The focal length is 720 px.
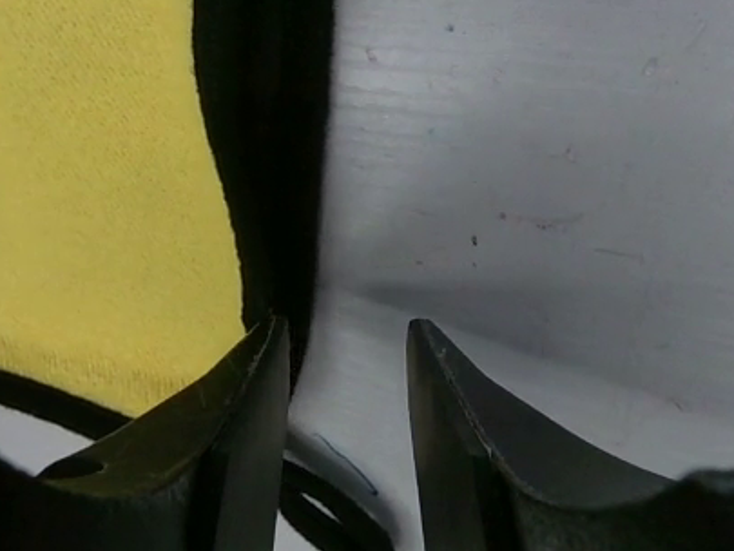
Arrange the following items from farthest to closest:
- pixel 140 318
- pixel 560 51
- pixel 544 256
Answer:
pixel 140 318
pixel 544 256
pixel 560 51

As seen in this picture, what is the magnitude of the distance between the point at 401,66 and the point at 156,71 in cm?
5.6

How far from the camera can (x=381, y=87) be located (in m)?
0.138

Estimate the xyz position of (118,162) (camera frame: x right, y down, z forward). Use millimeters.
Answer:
(-60, -27, 169)

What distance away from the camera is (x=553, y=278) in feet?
0.473

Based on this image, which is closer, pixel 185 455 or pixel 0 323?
pixel 185 455

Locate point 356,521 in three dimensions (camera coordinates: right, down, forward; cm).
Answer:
(-0.3, 6.6, 19.3)

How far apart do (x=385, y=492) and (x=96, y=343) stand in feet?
0.293

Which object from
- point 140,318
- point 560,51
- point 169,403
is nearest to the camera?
point 169,403

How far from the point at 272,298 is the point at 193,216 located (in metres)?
0.028

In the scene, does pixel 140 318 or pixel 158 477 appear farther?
pixel 140 318

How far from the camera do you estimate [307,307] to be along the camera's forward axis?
168 millimetres

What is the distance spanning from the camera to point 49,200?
184 millimetres

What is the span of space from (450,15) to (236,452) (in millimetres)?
84

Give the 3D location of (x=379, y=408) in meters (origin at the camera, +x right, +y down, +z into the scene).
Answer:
(0.003, 0.033, 0.179)

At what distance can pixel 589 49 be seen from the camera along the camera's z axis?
0.121 metres

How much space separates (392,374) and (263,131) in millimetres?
66

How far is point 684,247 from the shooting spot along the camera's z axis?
132 millimetres

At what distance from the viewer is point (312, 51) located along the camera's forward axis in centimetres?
13.4

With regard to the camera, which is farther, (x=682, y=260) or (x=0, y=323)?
(x=0, y=323)

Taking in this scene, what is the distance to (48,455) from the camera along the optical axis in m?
0.248

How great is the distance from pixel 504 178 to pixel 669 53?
3.6 centimetres

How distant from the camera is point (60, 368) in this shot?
0.207 metres
